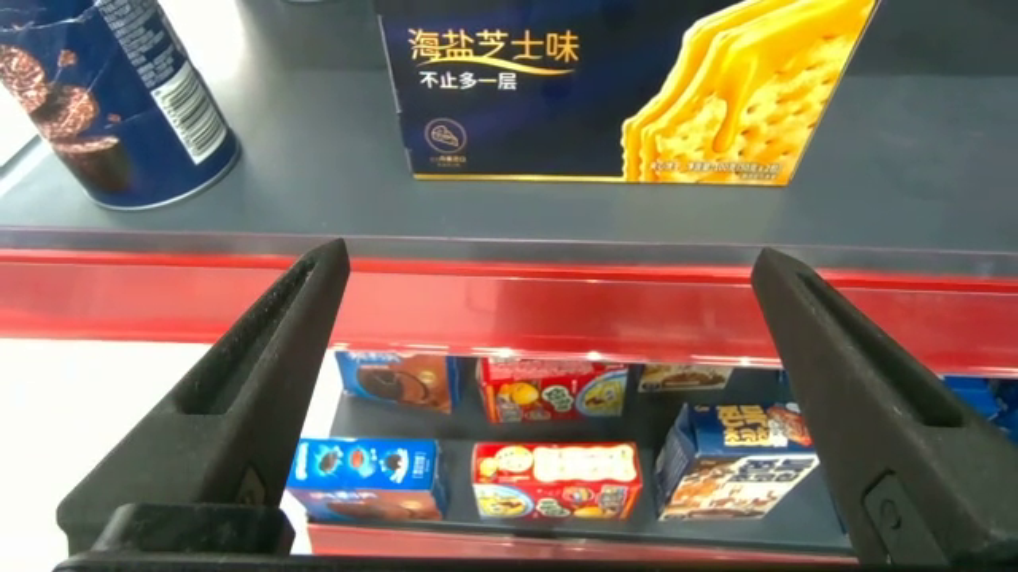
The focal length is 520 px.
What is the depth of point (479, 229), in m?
0.193
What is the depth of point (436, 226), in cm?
19.5
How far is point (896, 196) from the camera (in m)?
0.200
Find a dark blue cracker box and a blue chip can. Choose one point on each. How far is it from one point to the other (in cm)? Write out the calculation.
Dark blue cracker box: pixel (619, 88), depth ≈ 17.7 cm
Blue chip can: pixel (129, 96), depth ≈ 17.6 cm
Offset in the image plane ≈ 16.7 cm
Depth offset = 17.7 - 17.6 = 0.1 cm
Straight-line distance = √(offset in the image plane² + depth offset²) = √(16.7² + 0.1²) = 16.7 cm
